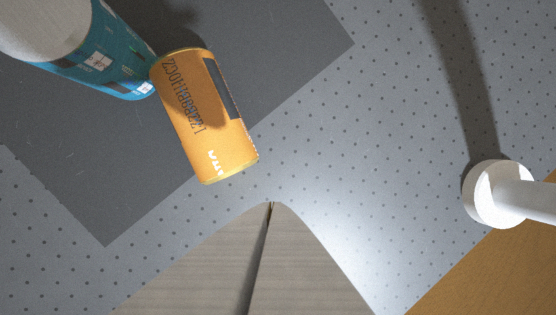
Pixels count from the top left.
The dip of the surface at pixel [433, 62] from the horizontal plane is 0°.
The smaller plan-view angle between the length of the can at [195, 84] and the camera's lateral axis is 66°.
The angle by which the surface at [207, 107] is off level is 15°.
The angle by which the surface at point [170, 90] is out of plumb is 63°.
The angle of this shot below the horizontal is 83°.
